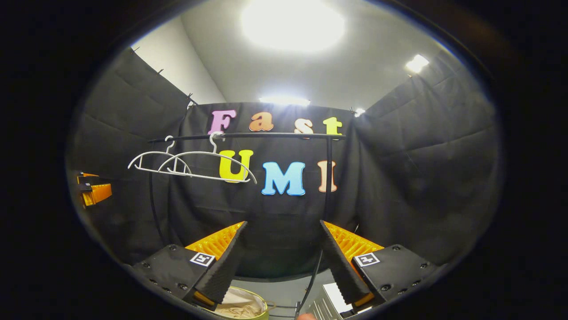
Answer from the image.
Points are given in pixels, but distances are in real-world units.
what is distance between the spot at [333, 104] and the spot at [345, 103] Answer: 27 cm
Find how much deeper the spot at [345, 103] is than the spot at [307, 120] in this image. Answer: 140 cm
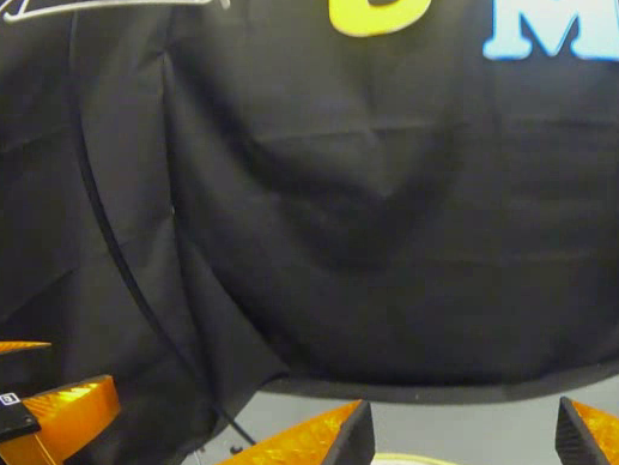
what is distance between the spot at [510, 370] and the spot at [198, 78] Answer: 134 cm
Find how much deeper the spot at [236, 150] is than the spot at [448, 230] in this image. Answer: 18 cm
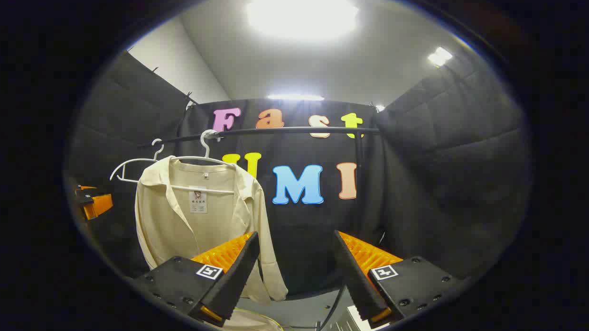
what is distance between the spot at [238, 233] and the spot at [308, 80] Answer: 266 cm
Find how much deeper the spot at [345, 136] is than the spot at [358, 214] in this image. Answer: 19 cm
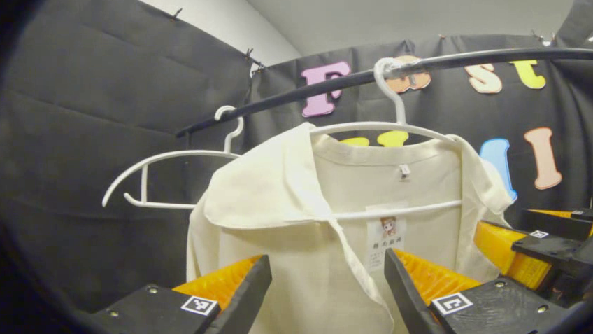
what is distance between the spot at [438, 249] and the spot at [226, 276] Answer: 24 cm
